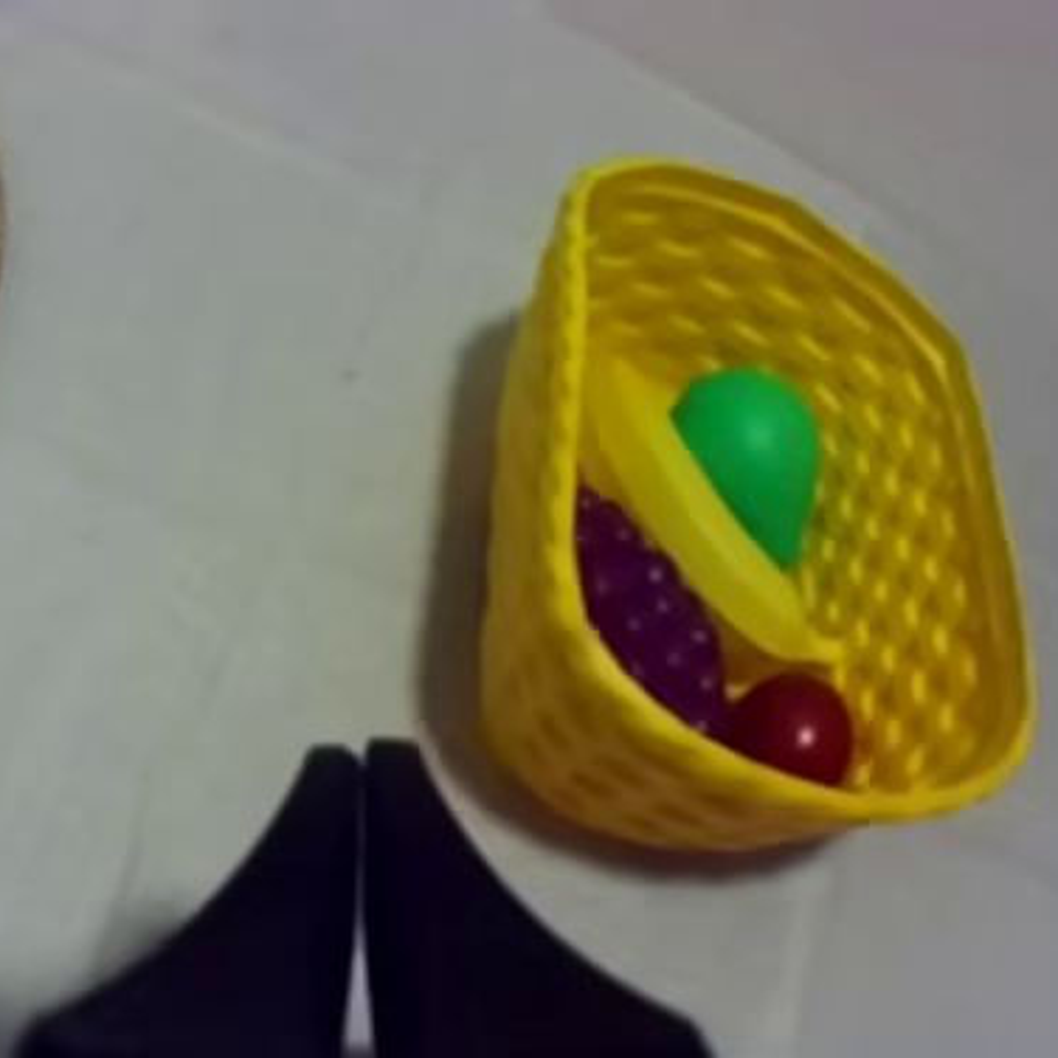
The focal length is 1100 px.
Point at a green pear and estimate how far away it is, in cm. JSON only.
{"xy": [744, 451], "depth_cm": 36.6}
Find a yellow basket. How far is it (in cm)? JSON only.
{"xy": [612, 763], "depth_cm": 27.3}
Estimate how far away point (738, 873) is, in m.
0.346
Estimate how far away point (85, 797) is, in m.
0.288
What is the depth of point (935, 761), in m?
0.315
